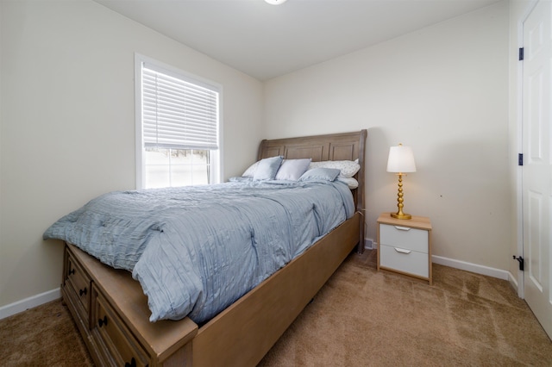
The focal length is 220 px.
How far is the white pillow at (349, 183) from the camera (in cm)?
246.7
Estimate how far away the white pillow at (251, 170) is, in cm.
310.7
